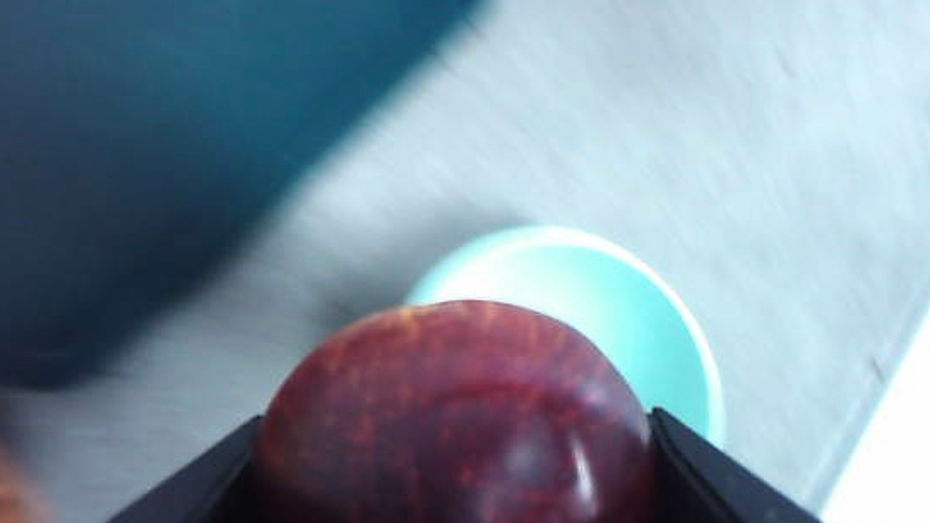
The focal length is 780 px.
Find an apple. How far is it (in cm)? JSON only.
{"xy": [454, 453], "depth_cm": 9.1}
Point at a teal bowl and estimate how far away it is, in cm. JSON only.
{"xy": [564, 273], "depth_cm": 31.5}
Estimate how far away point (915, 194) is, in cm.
40.1
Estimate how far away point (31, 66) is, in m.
0.317
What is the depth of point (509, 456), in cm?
9.0
